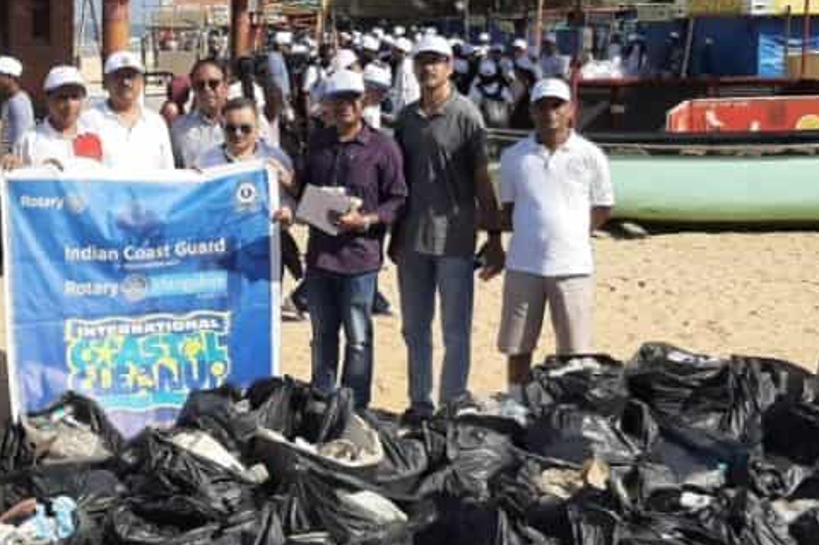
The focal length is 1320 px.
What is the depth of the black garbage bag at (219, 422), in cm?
494.5
